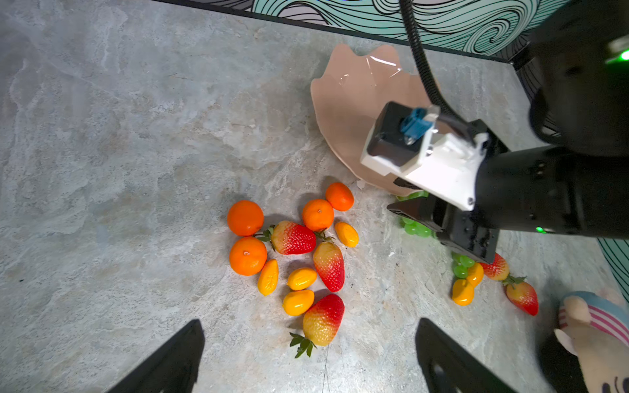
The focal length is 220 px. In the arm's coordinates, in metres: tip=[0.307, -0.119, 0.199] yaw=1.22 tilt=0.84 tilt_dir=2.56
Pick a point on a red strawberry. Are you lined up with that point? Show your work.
Red strawberry: pixel (328, 257)
Spot straight below the gripper: (267, 302)
Gap right in the image ≈ 0.070 m
Gap up in the image ≈ 0.049 m
Image right, in the arm's axes = (cos(yaw), sin(yaw)) = (cos(1.22), sin(1.22)) = (0.344, 0.939)
Image up, in the arm's axes = (-sin(yaw), cos(yaw)) = (-0.939, 0.344)
Move = gap right × image right + gap up × image up = 0.070 × (0.344, 0.939) + 0.049 × (-0.939, 0.344) = (-0.022, 0.083) m
Goal = tip + move = (0.307, -0.119) + (-0.022, 0.083) = (0.285, -0.036) m
Distance to move = √((-0.022)² + 0.083²) = 0.086 m
Lined up (within 0.02 m)? 0.086 ≥ 0.02, so no
